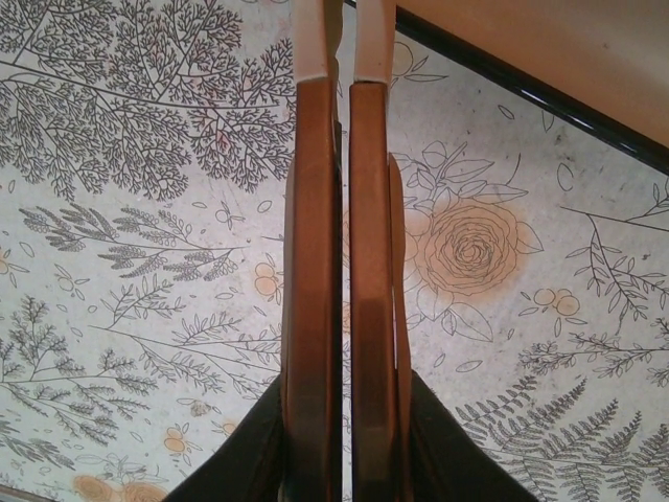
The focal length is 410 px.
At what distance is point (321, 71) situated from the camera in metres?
0.081

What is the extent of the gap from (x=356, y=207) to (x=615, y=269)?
0.439ft

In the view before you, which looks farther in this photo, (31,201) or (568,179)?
(31,201)

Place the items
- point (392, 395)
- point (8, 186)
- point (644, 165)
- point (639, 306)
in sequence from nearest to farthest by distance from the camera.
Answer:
point (392, 395) → point (644, 165) → point (639, 306) → point (8, 186)

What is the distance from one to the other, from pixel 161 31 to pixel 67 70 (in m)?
0.045

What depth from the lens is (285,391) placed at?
7.2 centimetres

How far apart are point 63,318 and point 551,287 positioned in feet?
0.780

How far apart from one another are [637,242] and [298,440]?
0.495 ft

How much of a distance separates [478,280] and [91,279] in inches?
7.19

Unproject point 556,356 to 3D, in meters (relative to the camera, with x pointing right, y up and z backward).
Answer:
(0.096, -0.044, -0.176)

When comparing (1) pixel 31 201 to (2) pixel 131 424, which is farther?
(2) pixel 131 424

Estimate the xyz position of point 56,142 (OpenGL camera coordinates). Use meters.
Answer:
(-0.120, 0.048, -0.173)

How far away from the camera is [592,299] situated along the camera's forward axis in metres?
0.163

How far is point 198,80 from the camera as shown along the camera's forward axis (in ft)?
0.501

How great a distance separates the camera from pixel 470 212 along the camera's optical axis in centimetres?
15.7

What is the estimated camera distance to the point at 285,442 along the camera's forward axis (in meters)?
0.067

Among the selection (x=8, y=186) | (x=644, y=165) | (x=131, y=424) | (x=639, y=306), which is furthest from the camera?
(x=131, y=424)

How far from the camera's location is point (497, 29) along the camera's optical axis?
0.129 m

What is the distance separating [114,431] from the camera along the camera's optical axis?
9.62 inches

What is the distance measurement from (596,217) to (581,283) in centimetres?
2.8

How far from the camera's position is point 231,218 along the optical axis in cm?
17.4

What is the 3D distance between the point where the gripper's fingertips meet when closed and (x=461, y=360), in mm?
106

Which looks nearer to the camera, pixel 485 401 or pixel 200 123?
pixel 200 123

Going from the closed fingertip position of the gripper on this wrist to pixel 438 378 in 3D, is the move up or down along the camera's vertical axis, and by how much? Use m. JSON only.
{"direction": "down", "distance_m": 0.026}

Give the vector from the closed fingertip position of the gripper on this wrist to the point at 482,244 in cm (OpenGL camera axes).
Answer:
(5.6, 3.6, -6.5)

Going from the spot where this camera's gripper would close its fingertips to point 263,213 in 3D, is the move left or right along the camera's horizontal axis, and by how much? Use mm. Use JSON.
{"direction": "left", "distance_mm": 32}

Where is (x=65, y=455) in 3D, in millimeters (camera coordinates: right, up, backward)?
(-177, -131, -263)
